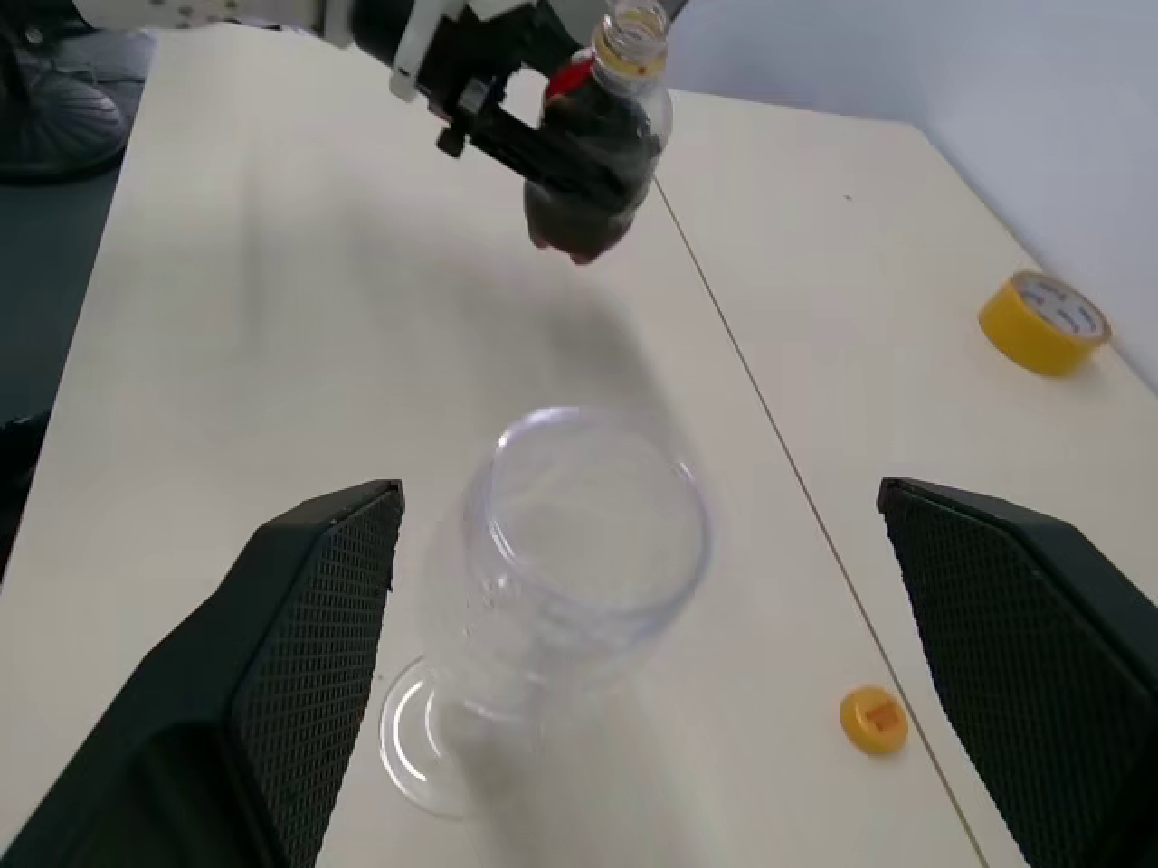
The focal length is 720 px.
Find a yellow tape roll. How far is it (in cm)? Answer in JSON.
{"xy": [1039, 320], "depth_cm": 54.8}
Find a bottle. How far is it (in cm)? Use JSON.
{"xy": [608, 100], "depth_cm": 31.5}
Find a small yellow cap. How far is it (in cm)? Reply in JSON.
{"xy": [874, 722], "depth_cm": 32.4}
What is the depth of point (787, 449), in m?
0.43
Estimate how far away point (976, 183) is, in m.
0.75
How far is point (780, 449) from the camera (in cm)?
43.1
